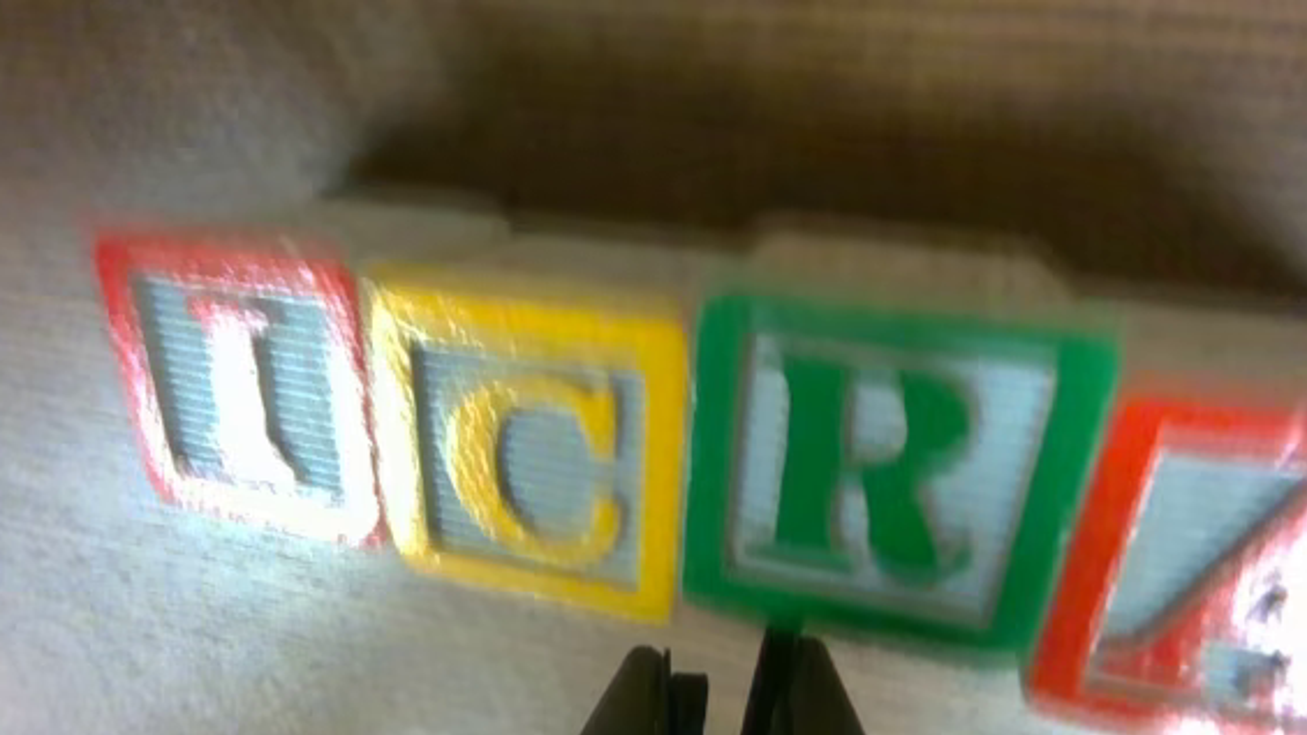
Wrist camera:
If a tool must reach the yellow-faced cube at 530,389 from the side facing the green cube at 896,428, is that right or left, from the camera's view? right
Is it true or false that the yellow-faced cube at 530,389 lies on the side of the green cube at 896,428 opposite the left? false
